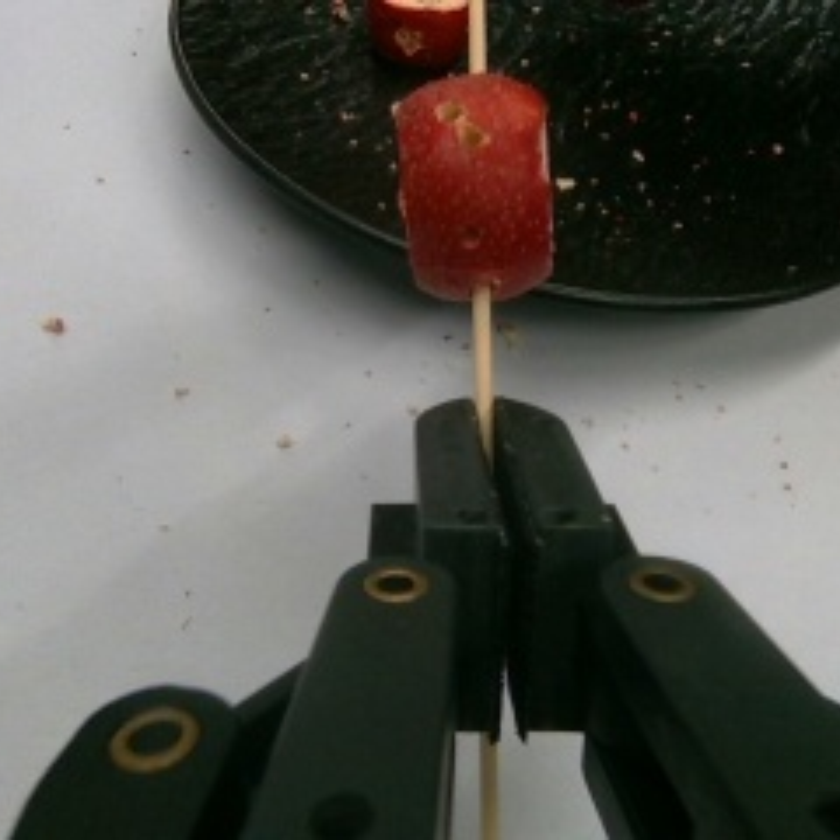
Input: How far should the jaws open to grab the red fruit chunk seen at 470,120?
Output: around 0.017 m
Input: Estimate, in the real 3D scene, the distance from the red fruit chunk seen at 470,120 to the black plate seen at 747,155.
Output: around 0.152 m
